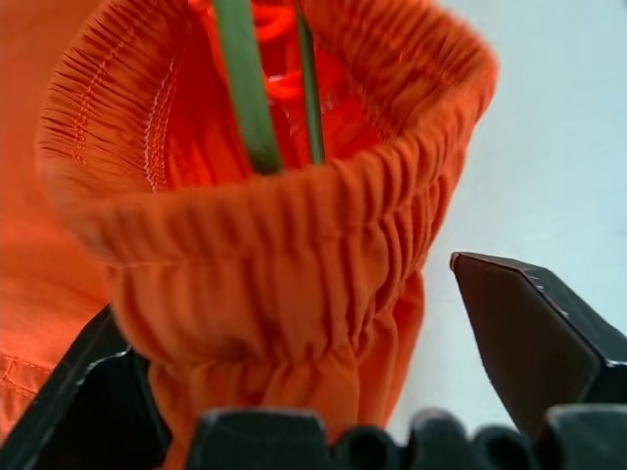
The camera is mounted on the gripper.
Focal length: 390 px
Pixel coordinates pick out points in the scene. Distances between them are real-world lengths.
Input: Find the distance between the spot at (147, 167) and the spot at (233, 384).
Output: That's roughly 6.8cm.
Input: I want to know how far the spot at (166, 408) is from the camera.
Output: Close to 6.2cm.
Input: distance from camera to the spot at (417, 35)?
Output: Somewhere near 8.7cm.
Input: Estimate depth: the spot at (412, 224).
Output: About 7.0cm from the camera.
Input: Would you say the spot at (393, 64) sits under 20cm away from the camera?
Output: Yes.
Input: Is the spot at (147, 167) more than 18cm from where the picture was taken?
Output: No.
